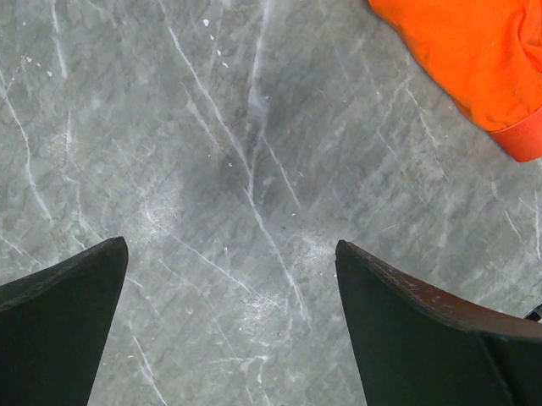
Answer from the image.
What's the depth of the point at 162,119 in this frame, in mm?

248

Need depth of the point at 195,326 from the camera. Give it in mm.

277

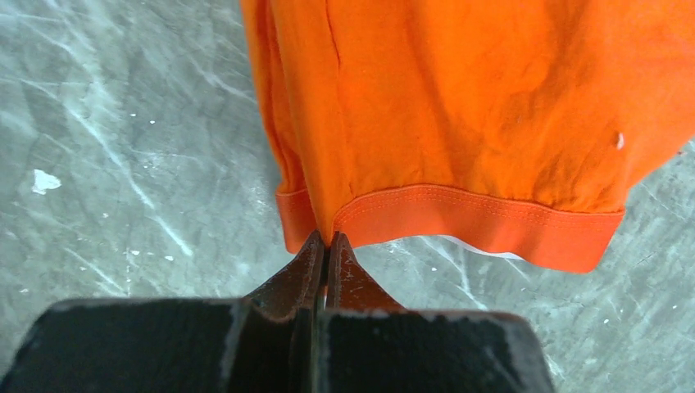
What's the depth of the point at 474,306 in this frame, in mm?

206

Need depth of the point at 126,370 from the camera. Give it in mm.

30

